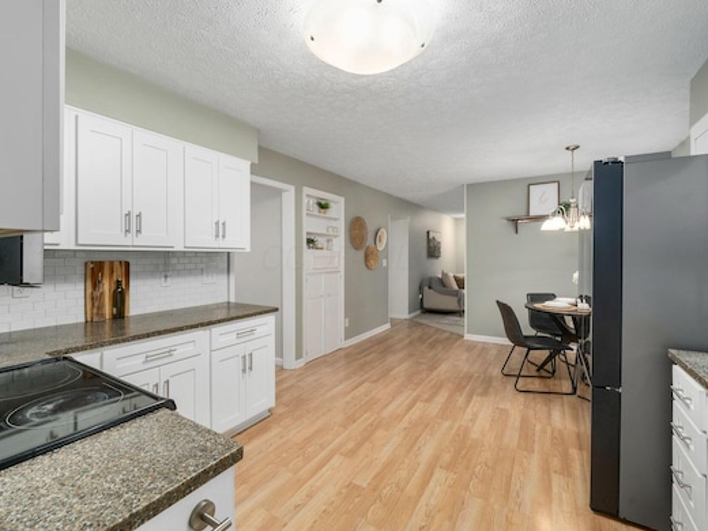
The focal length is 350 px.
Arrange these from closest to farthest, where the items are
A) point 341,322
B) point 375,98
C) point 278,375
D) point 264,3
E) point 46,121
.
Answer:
point 46,121
point 264,3
point 375,98
point 278,375
point 341,322

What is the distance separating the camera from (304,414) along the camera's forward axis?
110 inches

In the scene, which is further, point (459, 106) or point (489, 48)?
point (459, 106)

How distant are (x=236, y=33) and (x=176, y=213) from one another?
1.19 metres

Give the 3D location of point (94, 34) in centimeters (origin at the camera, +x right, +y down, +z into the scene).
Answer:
(-133, -118, 173)

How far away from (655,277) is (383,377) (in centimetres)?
256

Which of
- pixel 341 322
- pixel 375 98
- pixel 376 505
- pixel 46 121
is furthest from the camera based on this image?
pixel 341 322

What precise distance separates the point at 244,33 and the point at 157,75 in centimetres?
79

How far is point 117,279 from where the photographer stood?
7.48 ft

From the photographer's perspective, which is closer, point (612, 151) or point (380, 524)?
point (380, 524)

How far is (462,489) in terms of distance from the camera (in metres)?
1.95

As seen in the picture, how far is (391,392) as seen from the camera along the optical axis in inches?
128

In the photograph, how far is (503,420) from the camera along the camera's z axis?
2756 millimetres

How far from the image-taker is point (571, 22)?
65.3 inches

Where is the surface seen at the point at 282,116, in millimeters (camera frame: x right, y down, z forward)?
(-569, -1185, 2728)

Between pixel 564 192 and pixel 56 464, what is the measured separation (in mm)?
5341

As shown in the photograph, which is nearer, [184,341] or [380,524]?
[380,524]

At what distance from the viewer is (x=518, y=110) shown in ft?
8.74

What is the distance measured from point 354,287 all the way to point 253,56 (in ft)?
11.7

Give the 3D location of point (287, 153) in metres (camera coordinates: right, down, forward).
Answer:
(-0.71, -1.20, 3.67)

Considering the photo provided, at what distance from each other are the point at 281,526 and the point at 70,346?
1.28 m

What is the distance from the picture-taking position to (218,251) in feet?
8.92

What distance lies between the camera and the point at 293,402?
303 centimetres
